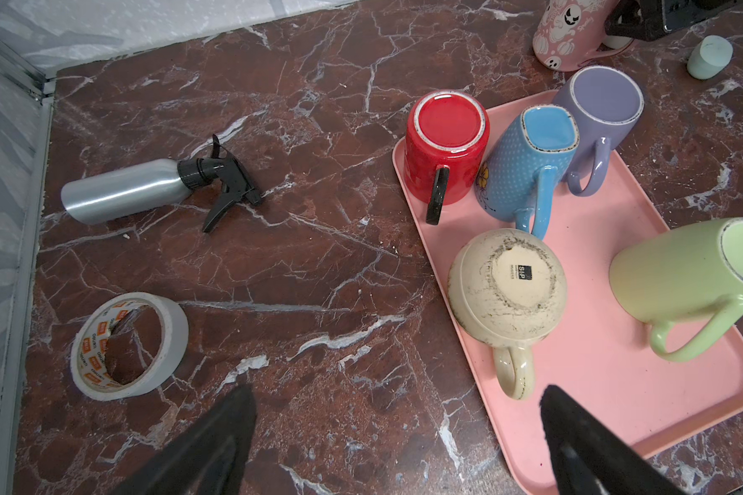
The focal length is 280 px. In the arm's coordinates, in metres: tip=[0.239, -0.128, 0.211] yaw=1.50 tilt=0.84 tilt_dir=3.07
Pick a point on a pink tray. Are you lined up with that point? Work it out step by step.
Pink tray: pixel (655, 399)
Where the gripper would land, going straight down: (398, 377)
Error right in the image ~ 0.253 m
Error up in the image ~ -0.022 m
Image right, in the arm's axes = (cos(yaw), sin(yaw)) = (cos(1.50), sin(1.50)) = (0.071, 0.997)
Image up, in the arm's axes = (-sin(yaw), cos(yaw)) = (-0.997, 0.071)
Move = error right * image right + error up * image up = 0.253 * (0.071, 0.997) + (-0.022) * (-0.997, 0.071) = (0.040, 0.251) m
Target = tip + move = (0.239, -0.128) + (0.040, 0.251) = (0.279, 0.123) m
Length of the move = sqrt(0.040**2 + 0.251**2) = 0.254 m
Lined up (within 0.02 m)? 0.254 >= 0.02, so no
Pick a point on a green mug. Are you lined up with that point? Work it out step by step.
Green mug: pixel (717, 267)
Where the gripper would land, going straight down: (398, 377)
Error right in the image ~ 0.246 m
Error up in the image ~ 0.074 m
Image right, in the arm's axes = (cos(yaw), sin(yaw)) = (cos(1.50), sin(1.50)) = (0.071, 0.997)
Image up, in the arm's axes = (-sin(yaw), cos(yaw)) = (-0.997, 0.071)
Move = error right * image right + error up * image up = 0.246 * (0.071, 0.997) + 0.074 * (-0.997, 0.071) = (-0.056, 0.251) m
Target = tip + move = (0.239, -0.128) + (-0.056, 0.251) = (0.183, 0.123) m
Length of the move = sqrt((-0.056)**2 + 0.251**2) = 0.257 m
Lined up (within 0.02 m)? 0.257 >= 0.02, so no
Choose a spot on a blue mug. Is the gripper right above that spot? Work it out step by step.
Blue mug: pixel (521, 172)
Where the gripper would land, going straight down: (398, 377)
Error right in the image ~ 0.118 m
Error up in the image ~ 0.167 m
Image right, in the arm's axes = (cos(yaw), sin(yaw)) = (cos(1.50), sin(1.50)) = (0.071, 0.997)
Image up, in the arm's axes = (-sin(yaw), cos(yaw)) = (-0.997, 0.071)
Move = error right * image right + error up * image up = 0.118 * (0.071, 0.997) + 0.167 * (-0.997, 0.071) = (-0.158, 0.130) m
Target = tip + move = (0.239, -0.128) + (-0.158, 0.130) = (0.081, 0.002) m
Length of the move = sqrt((-0.158)**2 + 0.130**2) = 0.205 m
Lined up (within 0.02 m)? 0.205 >= 0.02, so no
